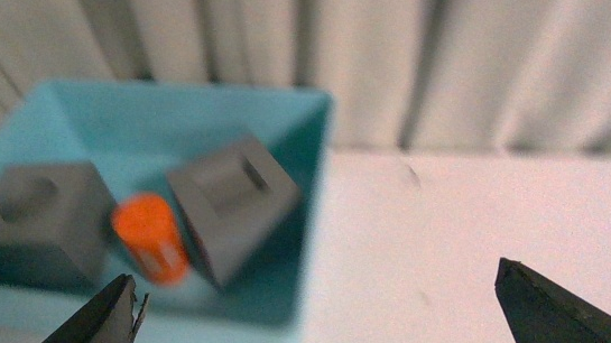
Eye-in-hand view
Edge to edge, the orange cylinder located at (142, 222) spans 4.2 cm.
